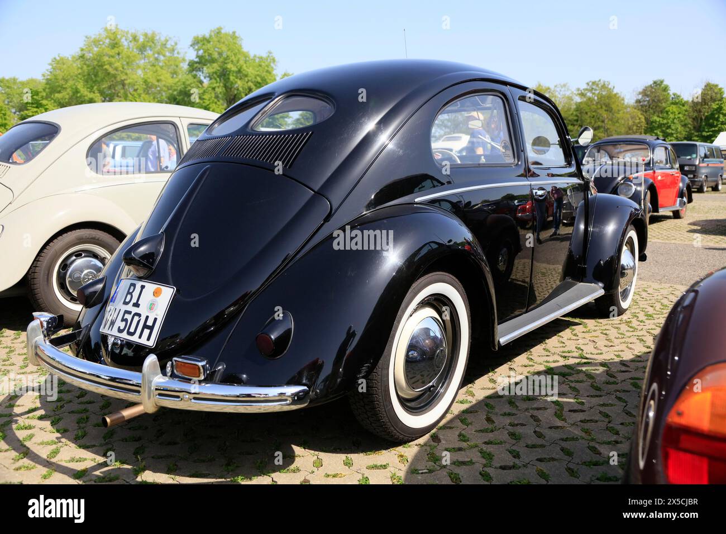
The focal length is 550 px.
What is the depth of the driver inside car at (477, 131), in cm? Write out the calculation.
Endpoints: (477, 111), (473, 155)
Physical size ~ 28.3 cm
Apparent size = sqrt((477 - 473)**2 + (155 - 111)**2) = 44 px
Depth = focal length * physical size / apparent size = 550 * 28.3 / 44 = 353.8 cm
